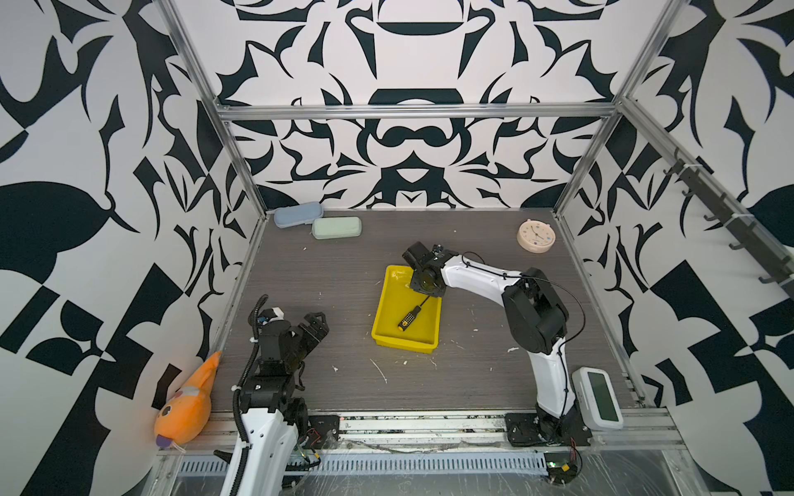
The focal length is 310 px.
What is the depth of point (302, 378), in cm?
71.1
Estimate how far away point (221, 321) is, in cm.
99.5
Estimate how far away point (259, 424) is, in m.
0.523
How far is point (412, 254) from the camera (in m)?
0.800
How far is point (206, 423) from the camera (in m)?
0.750
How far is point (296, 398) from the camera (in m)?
0.683
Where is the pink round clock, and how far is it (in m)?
(534, 236), 1.121 m
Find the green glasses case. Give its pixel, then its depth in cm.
(328, 227), 114.3 cm
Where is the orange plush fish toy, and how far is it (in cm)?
(180, 419), 69.6 cm
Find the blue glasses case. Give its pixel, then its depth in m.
(291, 215), 1.190 m
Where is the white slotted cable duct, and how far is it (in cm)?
(493, 465), 71.4 cm
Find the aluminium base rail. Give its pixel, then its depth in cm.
(359, 431), 76.5 cm
